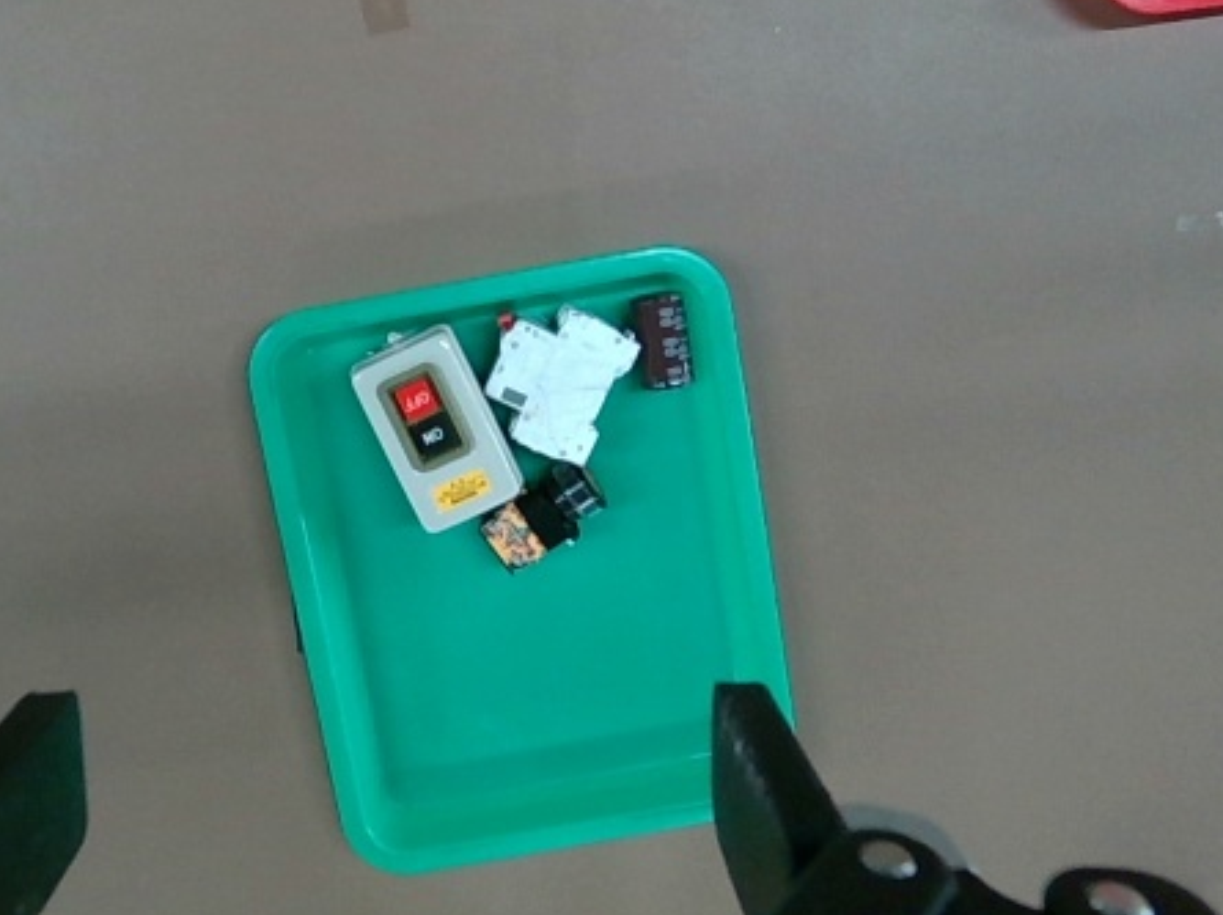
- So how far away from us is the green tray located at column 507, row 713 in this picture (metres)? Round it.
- about 0.63 m
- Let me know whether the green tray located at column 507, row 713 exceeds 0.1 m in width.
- yep
